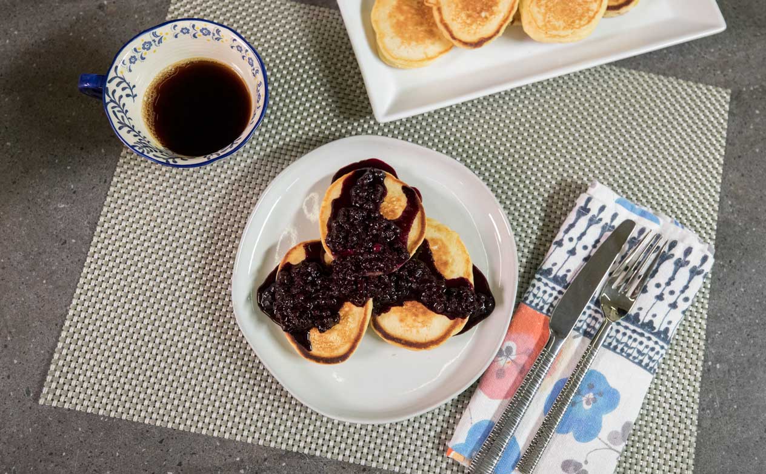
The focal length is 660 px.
distance camera to the pancake at pixel [414, 313]: 458 mm.
distance between the pancake at pixel [414, 313] and the ceramic coffee mug at pixel [159, 58]: 249 mm.
the blueberry compote at pixel [357, 284] camera range: 440 mm.
range to the white round plate: 470 mm.
camera depth of the spot at [400, 40]: 472 mm.
camera range to the ceramic coffee mug: 457 mm.
